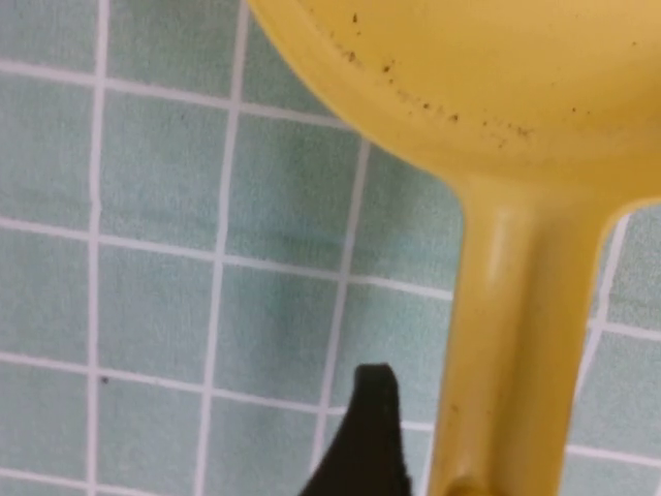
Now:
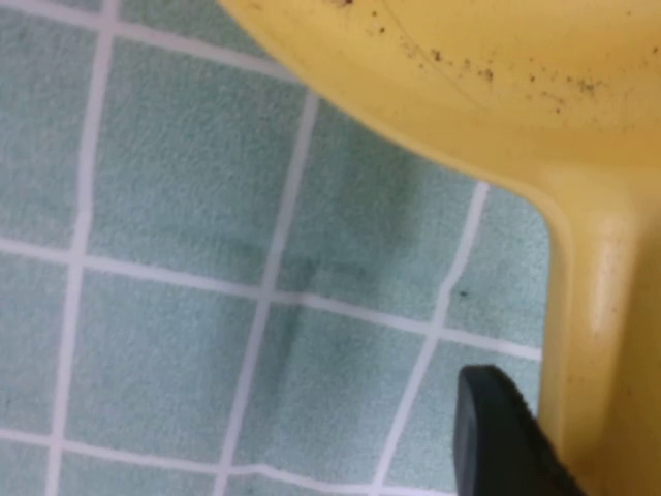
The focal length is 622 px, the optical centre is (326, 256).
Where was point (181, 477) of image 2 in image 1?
[290, 417]
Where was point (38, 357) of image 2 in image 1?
[193, 327]
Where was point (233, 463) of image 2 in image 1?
[327, 406]
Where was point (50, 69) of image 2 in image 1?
[200, 136]
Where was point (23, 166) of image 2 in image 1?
[184, 198]
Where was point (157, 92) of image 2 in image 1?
[266, 145]
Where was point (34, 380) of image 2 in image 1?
[190, 344]
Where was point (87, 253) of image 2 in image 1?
[224, 253]
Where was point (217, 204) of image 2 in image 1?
[306, 215]
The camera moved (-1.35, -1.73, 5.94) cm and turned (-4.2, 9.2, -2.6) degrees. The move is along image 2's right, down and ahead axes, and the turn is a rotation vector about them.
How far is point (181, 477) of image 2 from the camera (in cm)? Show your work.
Same point in image 1: (290, 417)
Lens distortion: small
With the camera's turn undone = (290, 417) rotated by (4.2, -9.2, 2.6) degrees = (183, 368)
Shift in y = 368 - 477 = -109 px
Pixels from centre = 368 - 256 = 112 px
Depth = (focal length · move down - pixels from centre · move ahead) / shift = (622 · (-1.73) - 112 · 5.94) / (-109) = (-1076.06 - 665.28) / (-109) = -1741.34 / (-109) = 16.0 cm
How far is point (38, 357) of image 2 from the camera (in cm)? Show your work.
Same point in image 1: (193, 327)
Lens distortion: small
With the camera's turn undone = (193, 327) rotated by (4.2, -9.2, 2.6) degrees = (83, 275)
Shift in y = 275 - 357 = -82 px
Pixels from centre = 275 - 256 = 19 px
Depth = (focal length · move down - pixels from centre · move ahead) / shift = (622 · (-1.73) - 19 · 5.94) / (-82) = (-1076.06 - 112.86) / (-82) = -1188.92 / (-82) = 14.5 cm
